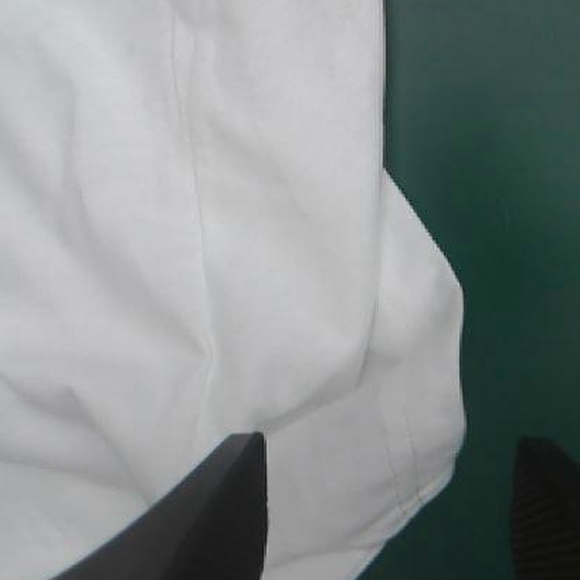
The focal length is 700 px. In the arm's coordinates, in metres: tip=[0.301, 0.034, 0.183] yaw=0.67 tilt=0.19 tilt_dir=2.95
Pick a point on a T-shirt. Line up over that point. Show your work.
T-shirt: at (143, 207)
Where the gripper would land: (427, 333)
Error right in the picture ≈ -0.087 m
Error up in the picture ≈ 0.038 m
Picture right, in the arm's axes = (cos(yaw), sin(yaw)) = (cos(0.67), sin(0.67)) = (0.784, 0.621)
Picture up, in the arm's axes = (-sin(yaw), cos(yaw)) = (-0.621, 0.784)
Move = error right × picture right + error up × picture up = -0.087 × (0.784, 0.621) + 0.038 × (-0.621, 0.784) = (-0.092, -0.024) m
New position = tip + move = (0.301, 0.034) + (-0.092, -0.024) = (0.209, 0.010) m
Length of the move = √((-0.092)² + (-0.024)²) = 0.095 m
Already lined up (within 0.02 m)? 0.095 ≥ 0.02, so no
